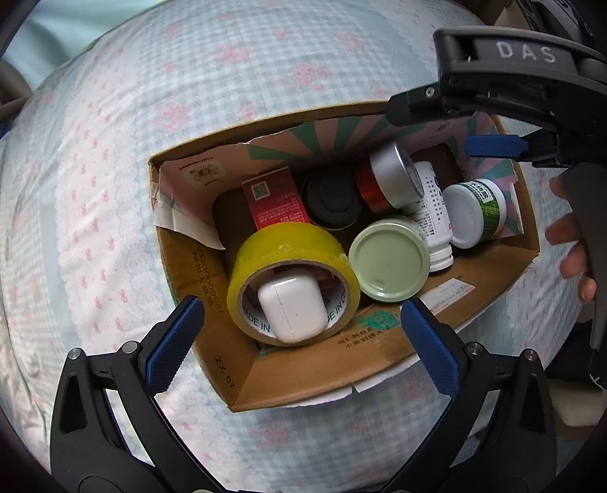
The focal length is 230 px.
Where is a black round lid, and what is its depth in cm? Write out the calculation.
Pixel: (330, 201)
Edge pixels: (322, 169), (343, 229)
Apparent span = √((343 − 322)² + (229 − 169)²) = 64 px
True span ≈ 5.3 cm
Depth = focal length × true span / apparent span = 230 × 5.3 / 64 = 19.0 cm
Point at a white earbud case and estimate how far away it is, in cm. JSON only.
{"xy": [294, 309], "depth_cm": 15.7}
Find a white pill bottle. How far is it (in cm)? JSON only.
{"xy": [433, 212], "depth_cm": 19.2}
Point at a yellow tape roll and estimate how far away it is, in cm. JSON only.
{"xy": [292, 248], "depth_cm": 14.2}
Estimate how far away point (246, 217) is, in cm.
21.4
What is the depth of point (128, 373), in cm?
5.2
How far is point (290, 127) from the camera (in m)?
0.141
